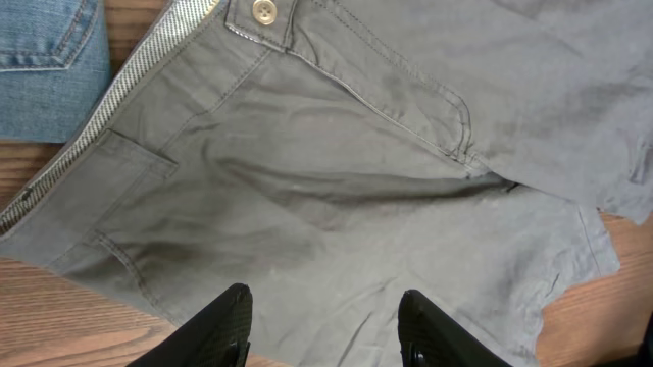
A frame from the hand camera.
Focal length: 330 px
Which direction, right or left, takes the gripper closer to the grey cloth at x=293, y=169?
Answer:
left
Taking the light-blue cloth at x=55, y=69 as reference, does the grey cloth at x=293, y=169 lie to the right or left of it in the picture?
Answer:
right
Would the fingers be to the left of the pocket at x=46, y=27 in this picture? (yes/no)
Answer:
No
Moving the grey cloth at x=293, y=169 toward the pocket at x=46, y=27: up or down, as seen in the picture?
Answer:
up
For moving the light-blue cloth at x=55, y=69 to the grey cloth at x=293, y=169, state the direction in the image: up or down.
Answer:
down
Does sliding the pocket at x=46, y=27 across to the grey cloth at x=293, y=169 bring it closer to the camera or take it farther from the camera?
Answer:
farther
